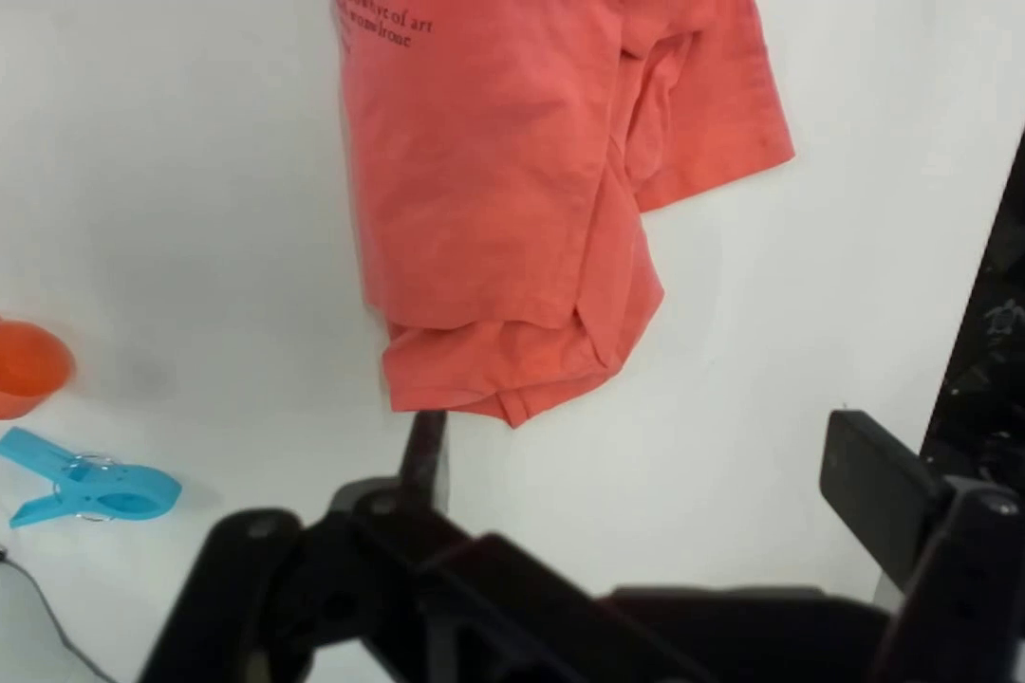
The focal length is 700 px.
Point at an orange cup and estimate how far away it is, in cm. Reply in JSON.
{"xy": [16, 368], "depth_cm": 45.3}
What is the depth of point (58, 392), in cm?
49.4
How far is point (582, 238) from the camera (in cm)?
43.6
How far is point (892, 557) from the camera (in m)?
0.132
